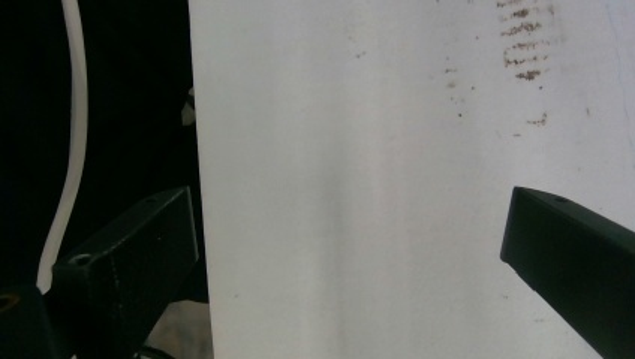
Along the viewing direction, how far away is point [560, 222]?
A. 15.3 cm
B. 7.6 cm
B
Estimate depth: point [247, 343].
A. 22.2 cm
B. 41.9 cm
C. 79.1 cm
A
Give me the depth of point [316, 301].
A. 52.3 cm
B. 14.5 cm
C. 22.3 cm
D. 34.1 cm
C
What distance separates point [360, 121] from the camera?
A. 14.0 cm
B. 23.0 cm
B
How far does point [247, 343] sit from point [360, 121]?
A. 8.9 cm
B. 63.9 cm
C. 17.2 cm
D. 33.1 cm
C
